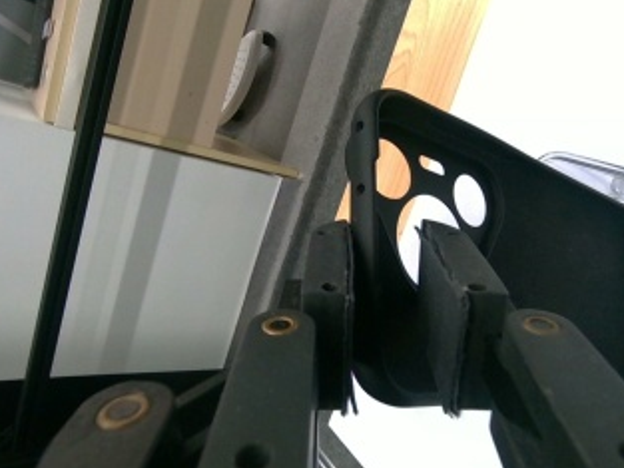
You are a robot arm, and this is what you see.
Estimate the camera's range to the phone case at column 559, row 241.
16.4 cm

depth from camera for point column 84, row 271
121.4 cm

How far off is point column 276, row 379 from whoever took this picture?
6.1 cm

